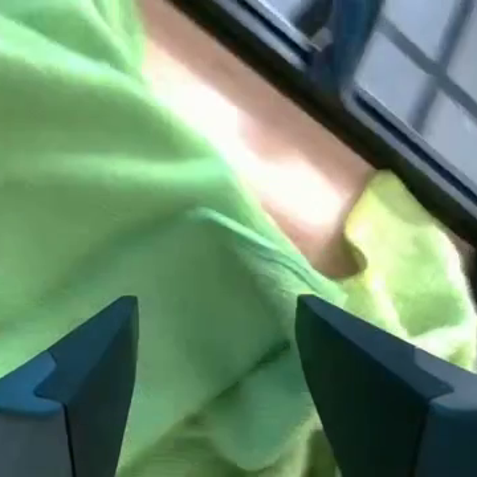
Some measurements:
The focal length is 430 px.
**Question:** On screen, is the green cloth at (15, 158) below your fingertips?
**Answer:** no

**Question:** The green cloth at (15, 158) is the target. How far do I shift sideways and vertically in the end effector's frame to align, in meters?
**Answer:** left by 0.075 m / up by 0.027 m

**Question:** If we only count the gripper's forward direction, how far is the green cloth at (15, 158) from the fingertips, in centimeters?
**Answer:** around 7.3 cm

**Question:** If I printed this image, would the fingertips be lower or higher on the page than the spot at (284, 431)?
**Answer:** higher

